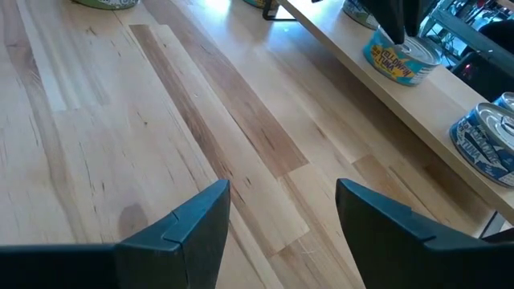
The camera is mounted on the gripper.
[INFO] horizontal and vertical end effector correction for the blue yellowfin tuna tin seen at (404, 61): right by 150mm and up by 41mm
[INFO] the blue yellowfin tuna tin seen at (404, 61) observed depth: 292mm
